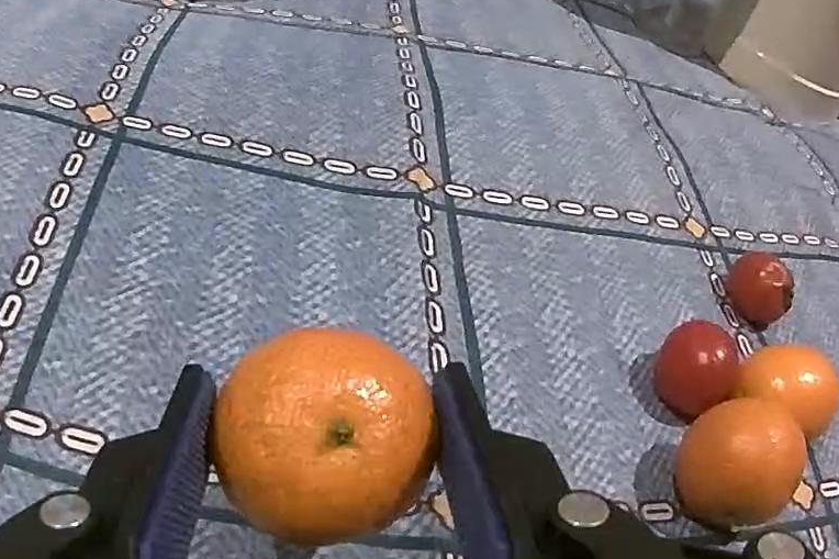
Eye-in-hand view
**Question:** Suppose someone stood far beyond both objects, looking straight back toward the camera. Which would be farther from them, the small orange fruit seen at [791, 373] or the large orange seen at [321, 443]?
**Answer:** the large orange

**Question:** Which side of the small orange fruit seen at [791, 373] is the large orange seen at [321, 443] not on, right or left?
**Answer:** right

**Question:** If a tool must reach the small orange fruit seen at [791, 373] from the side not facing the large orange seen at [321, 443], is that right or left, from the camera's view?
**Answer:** right

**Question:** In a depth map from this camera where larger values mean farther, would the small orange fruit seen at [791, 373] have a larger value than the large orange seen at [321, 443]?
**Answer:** yes

